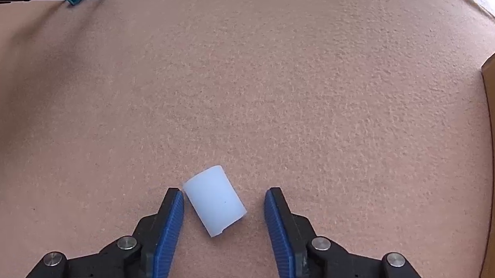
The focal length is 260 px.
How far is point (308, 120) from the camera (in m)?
0.139
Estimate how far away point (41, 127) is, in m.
0.148
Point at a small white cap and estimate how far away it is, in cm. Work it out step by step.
Pixel: (211, 193)
Endpoints: (199, 173), (229, 225)
Size in the image = sqrt((229 - 199)^2 + (225 - 173)^2) = 60 px
Physical size ≈ 2.9 cm
Depth = focal length * physical size / size in the image = 260 * 2.9 / 60 = 12.6 cm
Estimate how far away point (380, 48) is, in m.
0.154
